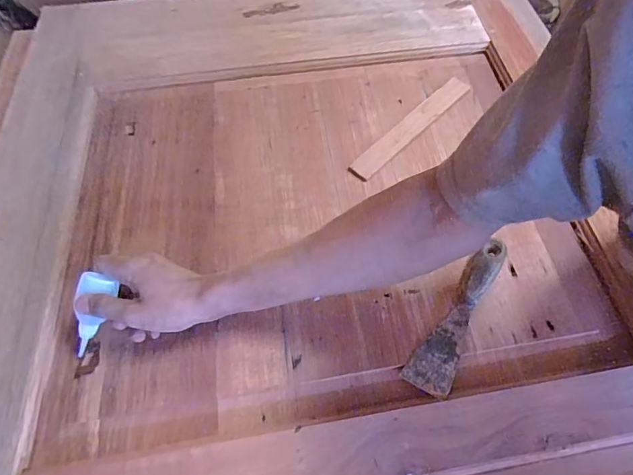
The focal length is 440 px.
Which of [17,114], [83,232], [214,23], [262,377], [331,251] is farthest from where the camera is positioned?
[214,23]

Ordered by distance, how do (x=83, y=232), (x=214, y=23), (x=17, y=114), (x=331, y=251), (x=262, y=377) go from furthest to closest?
(x=214, y=23), (x=17, y=114), (x=83, y=232), (x=262, y=377), (x=331, y=251)

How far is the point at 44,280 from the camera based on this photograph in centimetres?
51.9

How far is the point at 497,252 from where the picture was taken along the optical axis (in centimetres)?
46.0

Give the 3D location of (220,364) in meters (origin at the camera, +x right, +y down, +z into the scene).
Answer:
(-0.094, 0.127, 0.450)

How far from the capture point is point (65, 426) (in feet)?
1.423

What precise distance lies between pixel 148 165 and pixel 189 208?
0.319 feet

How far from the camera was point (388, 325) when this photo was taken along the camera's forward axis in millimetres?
457

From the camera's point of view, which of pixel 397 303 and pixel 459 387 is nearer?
pixel 459 387

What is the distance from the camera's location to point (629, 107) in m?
0.225

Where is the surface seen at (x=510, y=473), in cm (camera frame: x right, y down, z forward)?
(17.2, 21.0, 37.7)

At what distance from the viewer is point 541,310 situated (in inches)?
17.82

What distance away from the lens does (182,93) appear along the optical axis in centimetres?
66.1

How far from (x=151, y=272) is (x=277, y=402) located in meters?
0.173

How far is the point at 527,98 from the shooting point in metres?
0.275

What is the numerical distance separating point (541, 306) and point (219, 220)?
37.9 cm

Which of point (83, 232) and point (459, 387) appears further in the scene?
point (83, 232)

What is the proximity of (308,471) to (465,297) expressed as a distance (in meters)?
0.225

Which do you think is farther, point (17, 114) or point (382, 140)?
point (17, 114)

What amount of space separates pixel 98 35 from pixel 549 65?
0.698 meters

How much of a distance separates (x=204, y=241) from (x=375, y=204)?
0.746 feet

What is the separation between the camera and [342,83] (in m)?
0.658

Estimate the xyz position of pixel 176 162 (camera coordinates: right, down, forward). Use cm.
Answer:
(-18.1, -9.8, 59.3)
